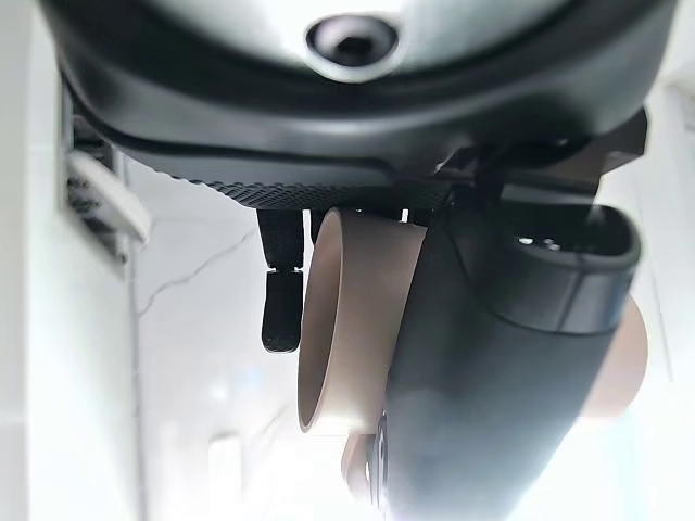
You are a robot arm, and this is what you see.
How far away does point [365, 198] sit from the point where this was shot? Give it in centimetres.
11.1 centimetres
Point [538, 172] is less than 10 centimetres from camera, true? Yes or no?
yes
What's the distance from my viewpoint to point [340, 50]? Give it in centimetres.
4.2 centimetres
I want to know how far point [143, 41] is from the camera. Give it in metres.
0.041 metres
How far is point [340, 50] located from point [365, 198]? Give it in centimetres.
6.9 centimetres
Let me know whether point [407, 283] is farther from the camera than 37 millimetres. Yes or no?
yes
